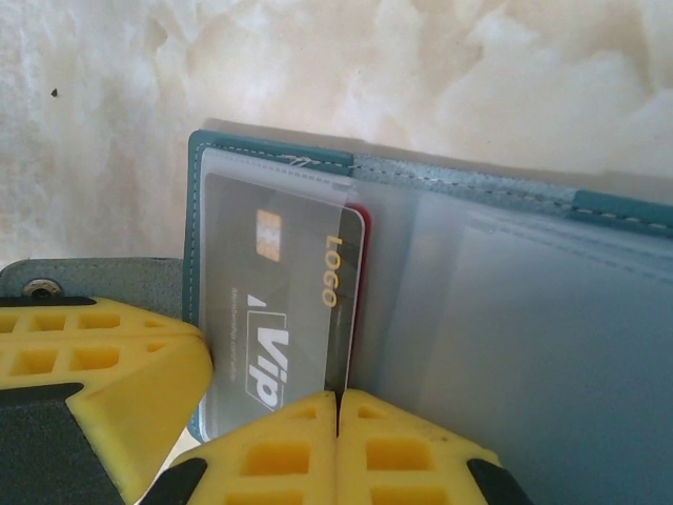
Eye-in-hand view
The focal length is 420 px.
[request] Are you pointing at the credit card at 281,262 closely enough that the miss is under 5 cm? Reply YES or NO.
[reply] YES
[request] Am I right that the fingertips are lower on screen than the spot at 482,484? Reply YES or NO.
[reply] NO
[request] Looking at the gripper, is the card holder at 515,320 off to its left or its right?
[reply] right
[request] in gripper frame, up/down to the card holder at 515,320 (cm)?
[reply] 3.2 cm up
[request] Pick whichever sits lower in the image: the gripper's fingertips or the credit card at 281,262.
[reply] the gripper's fingertips
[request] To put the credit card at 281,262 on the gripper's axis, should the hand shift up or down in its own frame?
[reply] up
